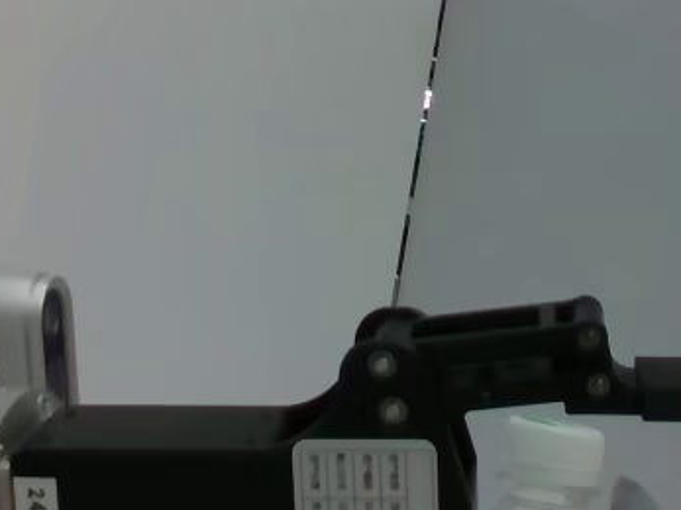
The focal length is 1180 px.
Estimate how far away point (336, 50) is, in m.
0.84
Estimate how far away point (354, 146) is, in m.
0.85
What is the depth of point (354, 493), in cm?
21.4
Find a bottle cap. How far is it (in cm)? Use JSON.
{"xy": [558, 454], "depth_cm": 36.3}
